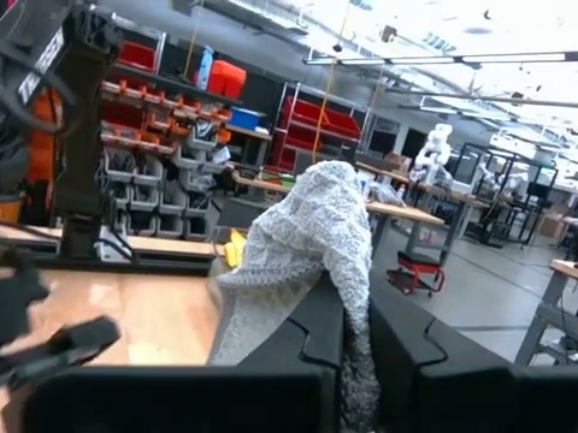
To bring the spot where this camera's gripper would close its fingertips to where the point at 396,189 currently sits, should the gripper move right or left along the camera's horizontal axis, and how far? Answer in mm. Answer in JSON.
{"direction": "right", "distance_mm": 963}

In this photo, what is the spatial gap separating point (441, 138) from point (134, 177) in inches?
105.38

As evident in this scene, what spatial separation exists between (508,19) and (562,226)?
286.3 centimetres

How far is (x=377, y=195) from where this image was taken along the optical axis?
312.5cm

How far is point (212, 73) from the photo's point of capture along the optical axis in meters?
2.286

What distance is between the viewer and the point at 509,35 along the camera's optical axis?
4.265 meters

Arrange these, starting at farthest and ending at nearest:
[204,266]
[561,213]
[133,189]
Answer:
1. [561,213]
2. [133,189]
3. [204,266]

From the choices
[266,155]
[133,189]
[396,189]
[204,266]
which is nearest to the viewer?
[204,266]

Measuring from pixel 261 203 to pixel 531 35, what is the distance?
3.811m

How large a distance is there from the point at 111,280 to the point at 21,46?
40.5 cm

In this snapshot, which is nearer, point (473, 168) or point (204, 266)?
point (204, 266)

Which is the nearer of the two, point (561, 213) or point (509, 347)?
point (509, 347)

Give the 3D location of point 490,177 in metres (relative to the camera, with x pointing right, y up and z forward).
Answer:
(2.827, 0.548, 5.310)

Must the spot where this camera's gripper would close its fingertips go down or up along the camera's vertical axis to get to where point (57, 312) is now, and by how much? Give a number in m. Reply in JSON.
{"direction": "down", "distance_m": 0.107}

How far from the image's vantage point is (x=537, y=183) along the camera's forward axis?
5166mm

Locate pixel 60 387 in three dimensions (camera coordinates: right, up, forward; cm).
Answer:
(-2.1, -1.6, 3.6)

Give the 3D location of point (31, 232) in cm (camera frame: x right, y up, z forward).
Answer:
(-44.9, -2.9, 69.9)

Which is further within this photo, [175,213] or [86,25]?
[175,213]

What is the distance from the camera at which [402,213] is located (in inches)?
114.55

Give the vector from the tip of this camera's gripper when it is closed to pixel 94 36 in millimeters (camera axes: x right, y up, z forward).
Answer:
(-234, 222, 339)

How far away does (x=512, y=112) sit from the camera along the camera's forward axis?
5.077 metres

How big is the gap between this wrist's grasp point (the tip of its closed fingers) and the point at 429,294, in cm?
366.5

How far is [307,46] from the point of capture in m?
5.034

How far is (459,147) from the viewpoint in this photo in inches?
208.50

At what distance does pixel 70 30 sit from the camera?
1.376ft

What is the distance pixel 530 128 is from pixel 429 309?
3.450 m

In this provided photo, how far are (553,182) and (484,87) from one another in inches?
62.69
